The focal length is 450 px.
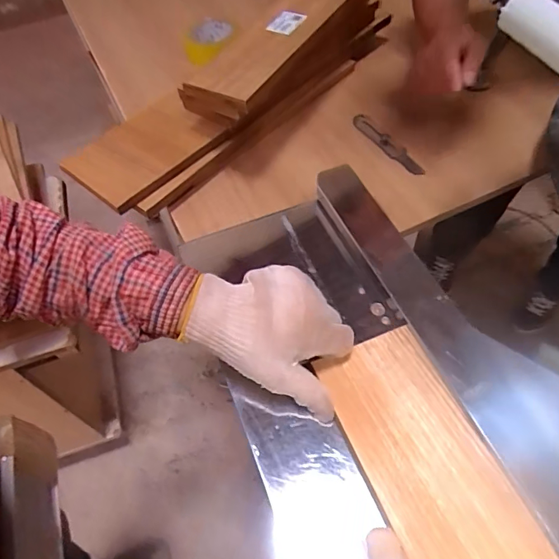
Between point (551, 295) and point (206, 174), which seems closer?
point (206, 174)

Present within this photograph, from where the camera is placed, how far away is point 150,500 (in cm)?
114.9

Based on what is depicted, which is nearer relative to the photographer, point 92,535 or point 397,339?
point 397,339

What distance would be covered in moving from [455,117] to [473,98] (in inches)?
1.56

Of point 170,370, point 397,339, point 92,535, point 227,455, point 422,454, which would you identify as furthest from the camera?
point 170,370

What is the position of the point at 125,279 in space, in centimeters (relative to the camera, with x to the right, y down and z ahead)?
(-12.6, 0.0, 36.5)

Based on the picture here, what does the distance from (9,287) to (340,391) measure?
0.291 meters

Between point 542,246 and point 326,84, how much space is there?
116.8cm

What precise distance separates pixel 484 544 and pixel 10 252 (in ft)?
1.377

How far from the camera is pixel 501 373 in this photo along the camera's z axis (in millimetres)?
382

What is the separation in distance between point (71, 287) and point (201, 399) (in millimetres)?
1018

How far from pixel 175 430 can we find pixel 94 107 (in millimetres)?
1321

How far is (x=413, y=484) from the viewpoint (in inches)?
13.81

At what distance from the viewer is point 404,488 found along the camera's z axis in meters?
0.349

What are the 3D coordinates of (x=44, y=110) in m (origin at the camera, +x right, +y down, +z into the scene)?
(-1.004, -0.720, 1.904)

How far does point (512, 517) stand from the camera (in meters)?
0.333

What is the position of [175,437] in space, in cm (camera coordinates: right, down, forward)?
(-29.0, 44.1, 124.5)

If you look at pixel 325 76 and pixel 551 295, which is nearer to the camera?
pixel 325 76

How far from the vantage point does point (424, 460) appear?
14.19 inches

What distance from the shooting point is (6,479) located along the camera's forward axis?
0.384 meters

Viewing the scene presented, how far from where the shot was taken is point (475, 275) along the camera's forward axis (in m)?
1.535

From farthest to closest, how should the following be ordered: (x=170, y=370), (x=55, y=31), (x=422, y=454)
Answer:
(x=55, y=31) → (x=170, y=370) → (x=422, y=454)

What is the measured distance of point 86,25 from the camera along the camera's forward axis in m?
0.950
